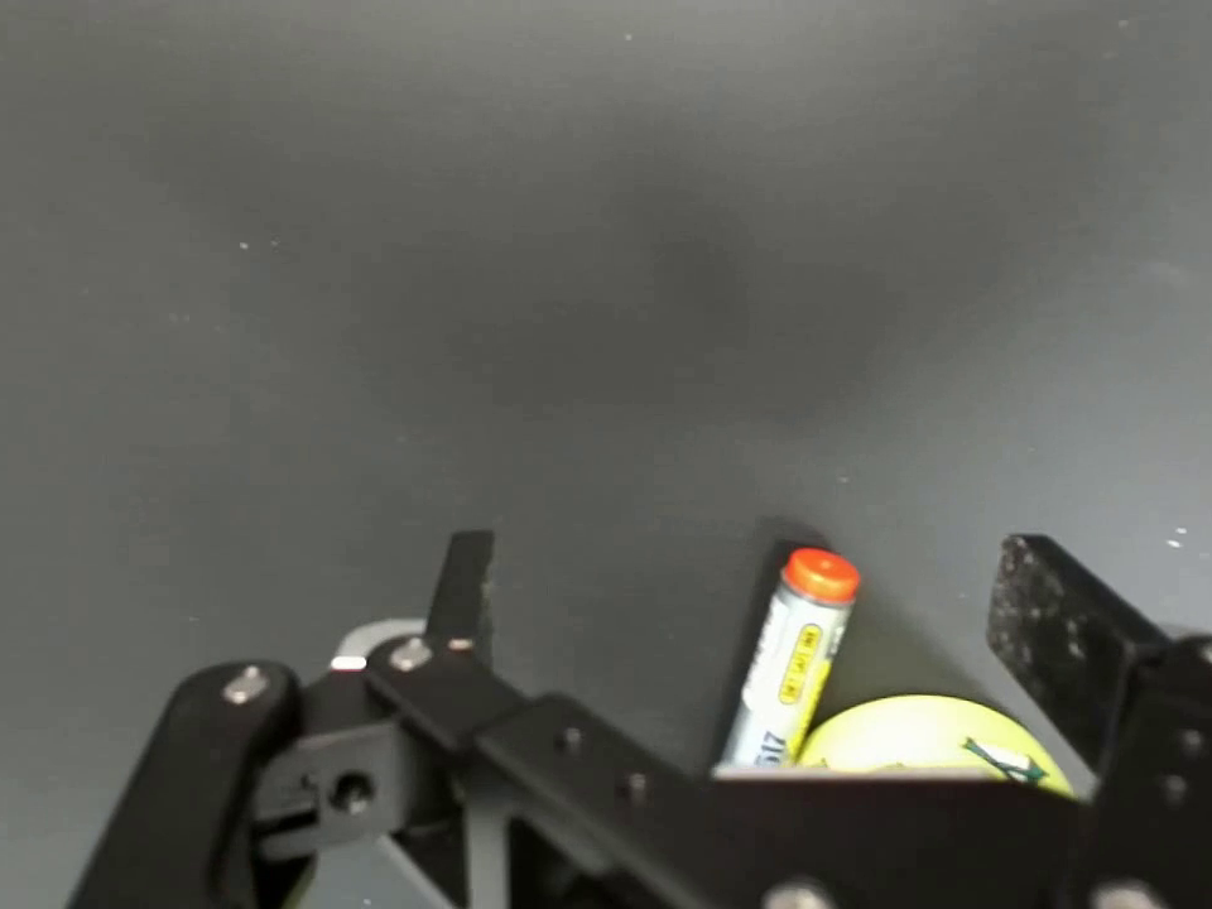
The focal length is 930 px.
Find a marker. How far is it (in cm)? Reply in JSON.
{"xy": [811, 604], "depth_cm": 22.9}
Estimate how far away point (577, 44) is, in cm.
20.4
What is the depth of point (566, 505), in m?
0.245
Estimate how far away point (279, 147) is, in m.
0.217
